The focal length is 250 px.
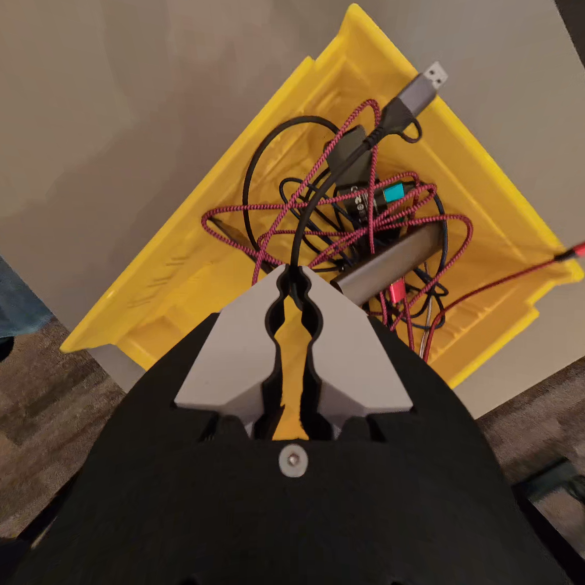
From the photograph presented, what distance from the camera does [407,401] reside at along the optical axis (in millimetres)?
65

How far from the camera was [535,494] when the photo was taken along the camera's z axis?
1079 mm

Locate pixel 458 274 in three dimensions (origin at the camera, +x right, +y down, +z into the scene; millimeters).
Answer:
(147, -16, 217)

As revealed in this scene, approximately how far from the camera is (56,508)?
0.40m

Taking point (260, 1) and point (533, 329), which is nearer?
point (260, 1)

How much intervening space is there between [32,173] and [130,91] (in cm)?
13.0

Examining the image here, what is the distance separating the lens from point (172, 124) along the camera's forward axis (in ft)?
0.78

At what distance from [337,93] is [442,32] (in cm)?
14.3

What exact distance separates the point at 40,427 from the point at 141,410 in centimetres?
160.3

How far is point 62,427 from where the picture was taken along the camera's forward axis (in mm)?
1094

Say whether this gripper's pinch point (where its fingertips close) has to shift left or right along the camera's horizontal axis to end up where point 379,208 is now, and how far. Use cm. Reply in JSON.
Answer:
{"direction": "right", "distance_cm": 7.1}

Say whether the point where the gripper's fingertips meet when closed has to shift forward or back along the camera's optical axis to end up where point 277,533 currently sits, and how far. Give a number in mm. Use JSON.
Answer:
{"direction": "back", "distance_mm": 112}

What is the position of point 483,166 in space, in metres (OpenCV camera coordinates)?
(0.115, -0.076, 0.147)

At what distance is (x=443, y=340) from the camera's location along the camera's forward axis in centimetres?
19.7

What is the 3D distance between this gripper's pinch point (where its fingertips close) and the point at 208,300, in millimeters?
148

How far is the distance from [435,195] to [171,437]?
218 mm

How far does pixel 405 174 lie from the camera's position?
0.614 feet

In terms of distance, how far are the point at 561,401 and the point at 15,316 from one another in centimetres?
172.6

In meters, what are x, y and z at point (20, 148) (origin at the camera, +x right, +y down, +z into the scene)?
(-0.270, -0.143, 0.244)

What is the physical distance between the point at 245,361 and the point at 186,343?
0.02 meters

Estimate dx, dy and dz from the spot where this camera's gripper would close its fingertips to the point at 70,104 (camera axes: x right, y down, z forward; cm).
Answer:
(-21.4, -16.6, 8.4)

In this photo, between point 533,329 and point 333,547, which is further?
point 533,329

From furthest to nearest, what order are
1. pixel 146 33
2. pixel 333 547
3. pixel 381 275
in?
pixel 146 33 > pixel 381 275 > pixel 333 547

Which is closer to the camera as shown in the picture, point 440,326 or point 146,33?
point 440,326

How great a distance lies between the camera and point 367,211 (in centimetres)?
19.7

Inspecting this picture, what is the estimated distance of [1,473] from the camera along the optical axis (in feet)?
3.74

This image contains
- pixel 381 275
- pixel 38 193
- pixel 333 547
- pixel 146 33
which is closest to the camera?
pixel 333 547
